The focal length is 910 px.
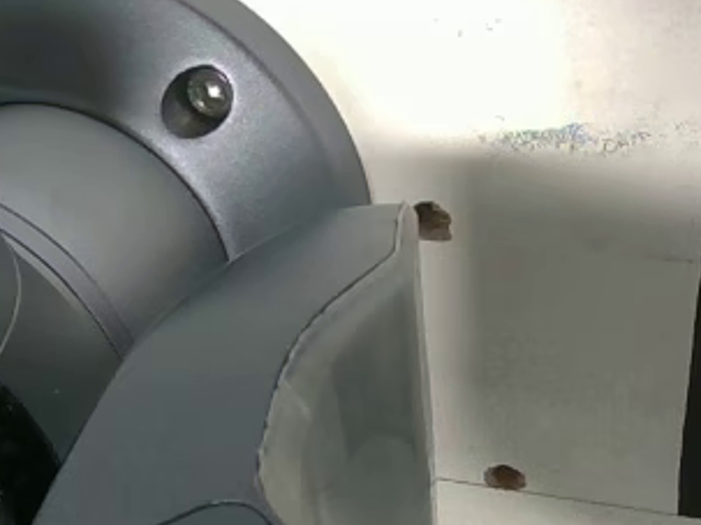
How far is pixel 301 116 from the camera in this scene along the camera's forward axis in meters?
0.17

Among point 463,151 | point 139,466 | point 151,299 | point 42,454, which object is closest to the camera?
point 139,466

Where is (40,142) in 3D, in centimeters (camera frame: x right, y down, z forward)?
(-5.1, -2.0, 15.4)

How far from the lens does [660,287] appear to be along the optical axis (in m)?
0.17

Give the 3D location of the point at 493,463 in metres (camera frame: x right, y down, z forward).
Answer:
(0.034, 0.048, 0.210)

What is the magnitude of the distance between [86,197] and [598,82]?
0.09m

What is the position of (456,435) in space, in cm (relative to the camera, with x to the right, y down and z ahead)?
(2.5, 4.1, 20.9)

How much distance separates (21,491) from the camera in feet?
0.42

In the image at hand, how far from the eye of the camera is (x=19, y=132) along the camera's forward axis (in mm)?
156

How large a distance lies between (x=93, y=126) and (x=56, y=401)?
5.4cm

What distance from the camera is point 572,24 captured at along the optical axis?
150 millimetres

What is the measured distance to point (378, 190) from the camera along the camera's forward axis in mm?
180

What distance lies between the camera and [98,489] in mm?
78

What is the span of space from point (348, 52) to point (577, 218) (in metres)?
0.05

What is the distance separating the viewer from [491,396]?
199 millimetres

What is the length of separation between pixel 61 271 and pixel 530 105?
0.274ft

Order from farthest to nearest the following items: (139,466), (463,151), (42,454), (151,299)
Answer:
(463,151)
(151,299)
(42,454)
(139,466)

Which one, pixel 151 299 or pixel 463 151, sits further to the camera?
pixel 463 151

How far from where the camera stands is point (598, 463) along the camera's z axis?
0.655 feet

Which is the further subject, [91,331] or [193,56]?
[193,56]

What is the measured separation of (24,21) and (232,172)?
4.4cm

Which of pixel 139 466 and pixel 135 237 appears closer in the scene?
pixel 139 466
